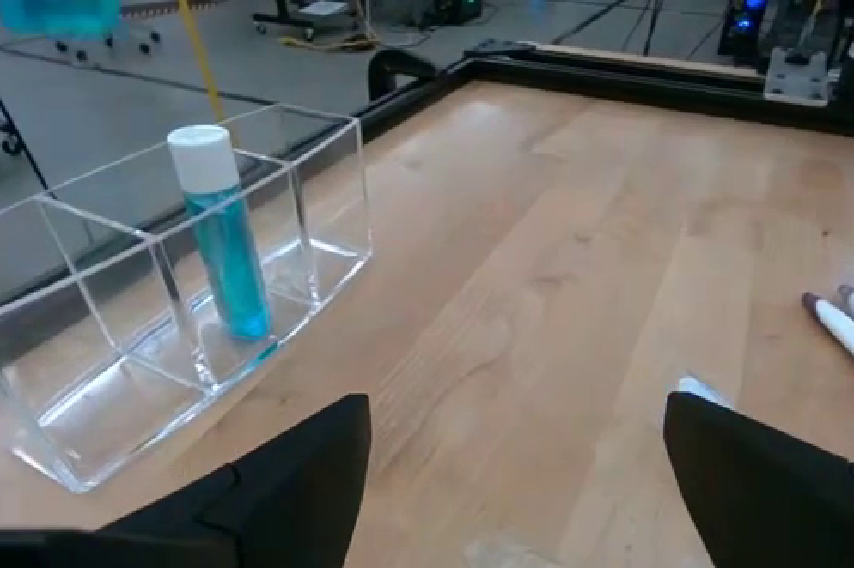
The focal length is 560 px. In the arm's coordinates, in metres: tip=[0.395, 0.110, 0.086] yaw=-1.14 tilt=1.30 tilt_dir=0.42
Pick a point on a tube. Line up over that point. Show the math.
Tube: at (222, 227)
Where the gripper would land: below the image
Error right in the image ≈ -0.108 m
Error up in the image ≈ 0.124 m
Image right, in the arm's axes = (cos(yaw), sin(yaw)) = (cos(-1.14), sin(-1.14)) = (0.418, -0.909)
Image up, in the arm's axes = (-sin(yaw), cos(yaw)) = (0.909, 0.418)
Move = error right × image right + error up × image up = -0.108 × (0.418, -0.909) + 0.124 × (0.909, 0.418) = (0.068, 0.150) m
Target = tip + move = (0.395, 0.110) + (0.068, 0.150) = (0.463, 0.260) m
Length of the move = √(0.068² + 0.150²) = 0.165 m
Lined up to begin with (within 0.02 m)? 0.165 ≥ 0.02, so no
